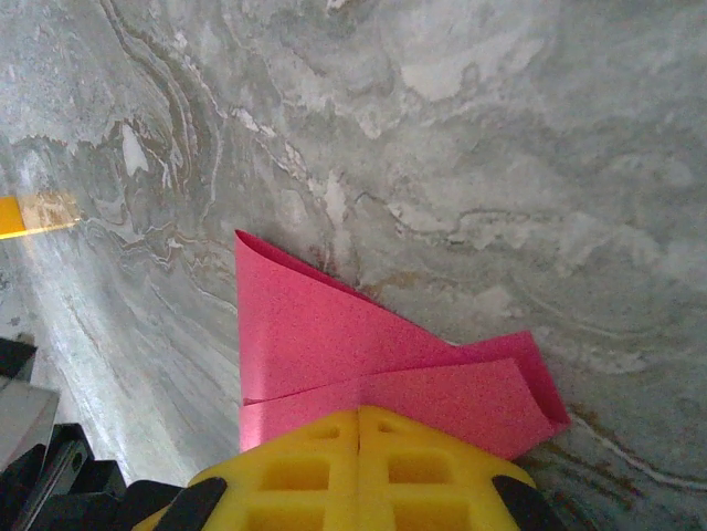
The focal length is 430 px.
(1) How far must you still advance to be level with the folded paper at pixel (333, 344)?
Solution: 8 millimeters
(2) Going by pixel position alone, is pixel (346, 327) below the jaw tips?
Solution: no
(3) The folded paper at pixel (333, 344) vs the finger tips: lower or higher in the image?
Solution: higher
